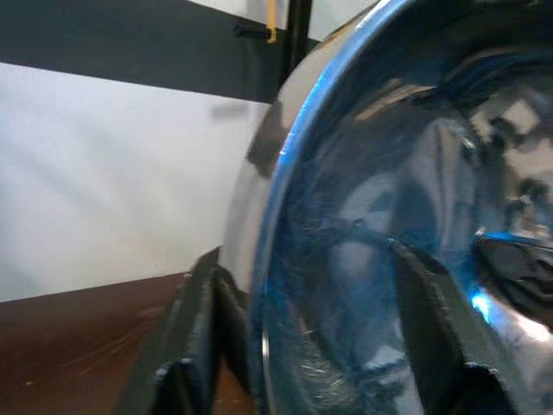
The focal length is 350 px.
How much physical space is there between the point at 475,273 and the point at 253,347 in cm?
12.5

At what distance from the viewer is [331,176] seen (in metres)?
0.11

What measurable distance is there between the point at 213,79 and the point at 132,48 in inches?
7.16

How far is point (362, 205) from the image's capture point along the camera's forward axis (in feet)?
0.41

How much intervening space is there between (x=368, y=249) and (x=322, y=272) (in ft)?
0.06

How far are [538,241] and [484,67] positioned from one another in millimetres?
87

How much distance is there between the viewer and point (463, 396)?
6.7 centimetres

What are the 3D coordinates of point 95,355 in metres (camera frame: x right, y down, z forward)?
(-0.207, 0.170, 0.388)

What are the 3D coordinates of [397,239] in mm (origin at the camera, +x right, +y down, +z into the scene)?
(44, 13, 131)

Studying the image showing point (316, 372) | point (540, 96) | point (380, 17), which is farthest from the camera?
point (540, 96)

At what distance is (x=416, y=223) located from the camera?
0.457ft

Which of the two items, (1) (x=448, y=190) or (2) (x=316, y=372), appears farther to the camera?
(1) (x=448, y=190)

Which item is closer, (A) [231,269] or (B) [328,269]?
(A) [231,269]

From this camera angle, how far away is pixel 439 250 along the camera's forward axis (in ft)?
0.48

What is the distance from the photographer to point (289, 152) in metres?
0.07

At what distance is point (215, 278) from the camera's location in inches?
3.31

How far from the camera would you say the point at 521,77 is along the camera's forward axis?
134mm

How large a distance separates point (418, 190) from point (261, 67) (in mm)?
785

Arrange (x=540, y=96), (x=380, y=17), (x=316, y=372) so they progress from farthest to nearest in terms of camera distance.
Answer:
(x=540, y=96) → (x=316, y=372) → (x=380, y=17)

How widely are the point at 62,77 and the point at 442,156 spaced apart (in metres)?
0.72

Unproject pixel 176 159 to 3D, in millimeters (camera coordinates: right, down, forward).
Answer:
(-249, -106, 837)

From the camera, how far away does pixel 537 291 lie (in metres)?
0.15
